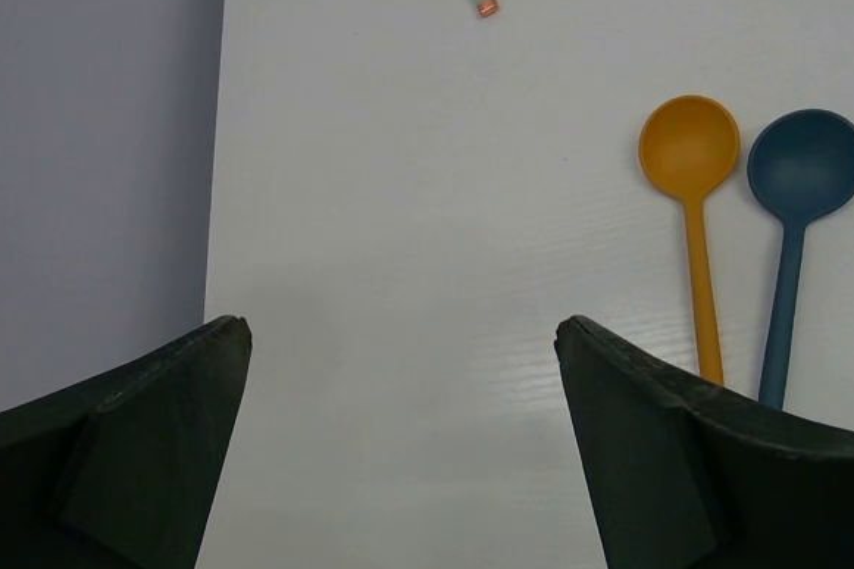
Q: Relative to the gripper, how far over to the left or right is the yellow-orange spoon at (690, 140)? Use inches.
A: right: 5.0 in
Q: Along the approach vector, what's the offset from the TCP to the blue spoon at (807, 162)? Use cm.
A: 9.6 cm
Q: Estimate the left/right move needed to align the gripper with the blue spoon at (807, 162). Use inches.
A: right: 6.5 in
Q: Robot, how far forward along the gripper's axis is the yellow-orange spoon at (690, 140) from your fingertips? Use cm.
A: 12.1 cm
